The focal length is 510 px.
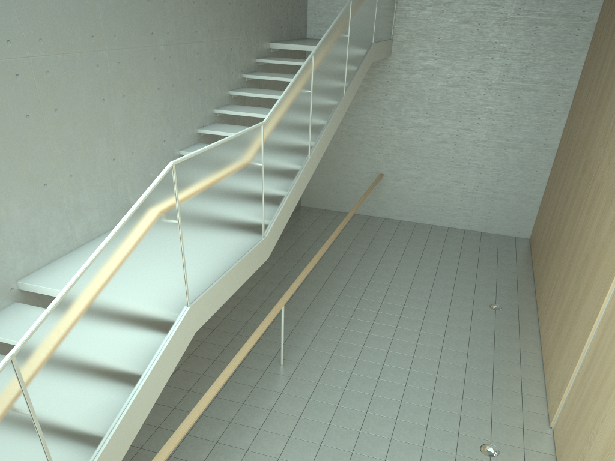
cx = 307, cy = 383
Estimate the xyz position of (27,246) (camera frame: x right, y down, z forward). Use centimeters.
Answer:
(-230, -112, 418)

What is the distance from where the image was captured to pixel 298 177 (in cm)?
556

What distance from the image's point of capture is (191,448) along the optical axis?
4.92m

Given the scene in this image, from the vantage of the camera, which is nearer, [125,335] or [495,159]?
[125,335]

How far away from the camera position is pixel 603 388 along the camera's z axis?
4136 millimetres

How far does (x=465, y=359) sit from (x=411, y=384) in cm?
96

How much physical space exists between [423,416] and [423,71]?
6.83 meters

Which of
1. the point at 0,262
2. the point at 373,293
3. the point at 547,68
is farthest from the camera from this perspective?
the point at 547,68

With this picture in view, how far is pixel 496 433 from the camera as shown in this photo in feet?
17.4

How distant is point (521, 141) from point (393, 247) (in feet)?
9.47

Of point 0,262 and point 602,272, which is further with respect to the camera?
point 602,272

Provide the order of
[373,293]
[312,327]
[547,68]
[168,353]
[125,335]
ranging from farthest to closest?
[547,68] → [373,293] → [312,327] → [168,353] → [125,335]

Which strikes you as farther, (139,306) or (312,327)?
(312,327)

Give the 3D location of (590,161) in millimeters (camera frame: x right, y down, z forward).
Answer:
(3468, -2726, 6262)

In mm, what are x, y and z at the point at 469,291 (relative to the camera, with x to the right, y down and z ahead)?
(2532, -1431, 7954)

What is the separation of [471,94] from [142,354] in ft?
27.5

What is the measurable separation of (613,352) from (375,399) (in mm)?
2350

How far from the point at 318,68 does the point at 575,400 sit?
4.33m

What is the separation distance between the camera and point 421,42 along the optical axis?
871 centimetres

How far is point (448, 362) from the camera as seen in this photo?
6310mm

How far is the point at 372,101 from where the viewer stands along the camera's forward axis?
943 cm

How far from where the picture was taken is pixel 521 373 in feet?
20.3

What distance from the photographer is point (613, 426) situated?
3.67m
